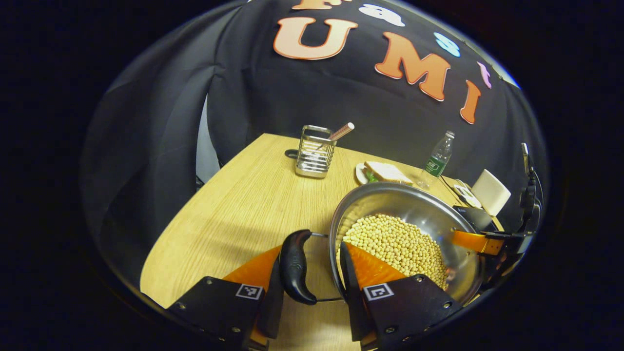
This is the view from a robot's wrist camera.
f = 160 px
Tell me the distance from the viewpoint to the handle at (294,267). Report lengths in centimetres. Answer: 9.4
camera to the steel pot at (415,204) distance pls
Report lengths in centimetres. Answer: 23.0
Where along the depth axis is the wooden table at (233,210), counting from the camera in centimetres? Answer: 19.5
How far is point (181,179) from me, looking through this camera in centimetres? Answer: 47.0
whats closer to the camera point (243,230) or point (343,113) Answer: point (243,230)
